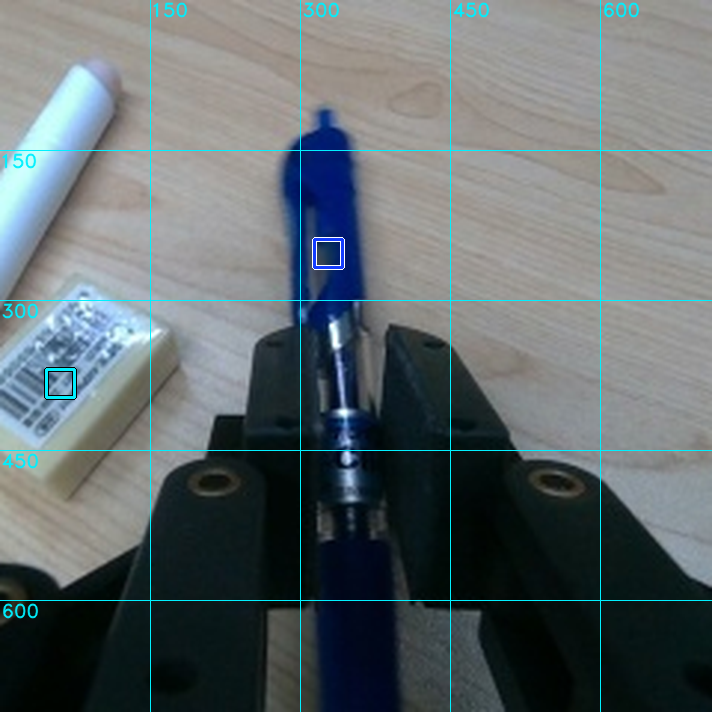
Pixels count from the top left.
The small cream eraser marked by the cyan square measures 0.03 m across.
